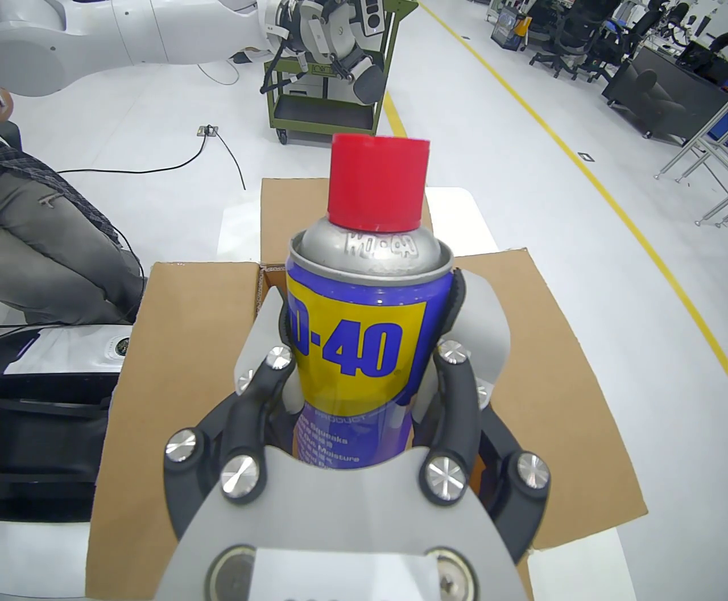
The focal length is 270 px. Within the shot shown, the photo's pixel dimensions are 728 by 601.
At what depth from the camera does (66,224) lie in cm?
64.3

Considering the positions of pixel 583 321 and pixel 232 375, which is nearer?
pixel 232 375

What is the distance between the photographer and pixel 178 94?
184.6 centimetres

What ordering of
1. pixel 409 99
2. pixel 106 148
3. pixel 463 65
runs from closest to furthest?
pixel 106 148 < pixel 409 99 < pixel 463 65

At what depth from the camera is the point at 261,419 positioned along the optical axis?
0.07 metres

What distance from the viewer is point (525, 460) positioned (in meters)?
0.07

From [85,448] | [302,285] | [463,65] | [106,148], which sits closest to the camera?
[302,285]

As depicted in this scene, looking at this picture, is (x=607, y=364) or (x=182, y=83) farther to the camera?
(x=182, y=83)

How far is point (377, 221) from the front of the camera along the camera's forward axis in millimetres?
88

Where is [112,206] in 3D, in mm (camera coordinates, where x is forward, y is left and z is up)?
(1264, 1175, 429)

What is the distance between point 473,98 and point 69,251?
123.85 inches

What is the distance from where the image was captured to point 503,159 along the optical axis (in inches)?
78.41

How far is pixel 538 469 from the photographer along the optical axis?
66mm

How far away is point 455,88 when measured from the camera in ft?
8.27

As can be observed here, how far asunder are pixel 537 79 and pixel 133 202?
13.913ft

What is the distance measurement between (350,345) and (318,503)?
1.84 inches

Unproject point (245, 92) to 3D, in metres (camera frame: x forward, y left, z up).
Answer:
(1.965, 0.816, 1.527)

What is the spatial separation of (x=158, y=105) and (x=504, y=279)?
2.45m

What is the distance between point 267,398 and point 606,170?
10.505 feet

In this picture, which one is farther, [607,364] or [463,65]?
[463,65]

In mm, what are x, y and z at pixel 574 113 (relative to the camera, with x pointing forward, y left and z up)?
(2629, -2348, 1926)

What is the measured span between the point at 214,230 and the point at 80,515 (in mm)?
1104

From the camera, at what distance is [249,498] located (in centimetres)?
5.3
